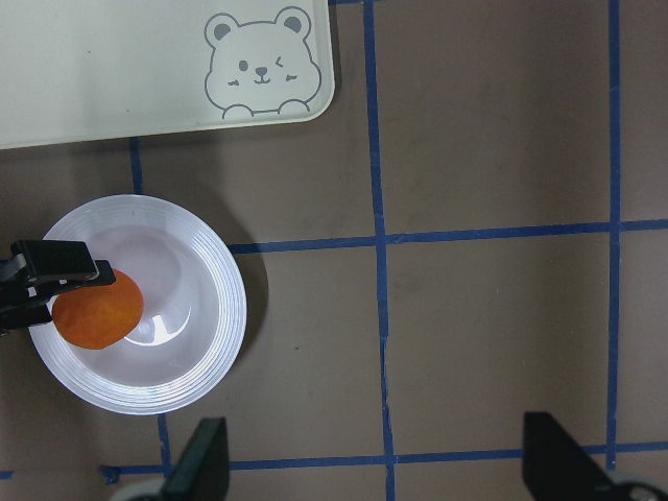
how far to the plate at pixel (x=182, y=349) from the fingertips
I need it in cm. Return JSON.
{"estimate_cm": 39.3}

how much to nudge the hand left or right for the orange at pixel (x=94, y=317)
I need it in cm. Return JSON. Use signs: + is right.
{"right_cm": -23.2}

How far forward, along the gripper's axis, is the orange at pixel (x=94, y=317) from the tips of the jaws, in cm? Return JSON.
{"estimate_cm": 27.8}

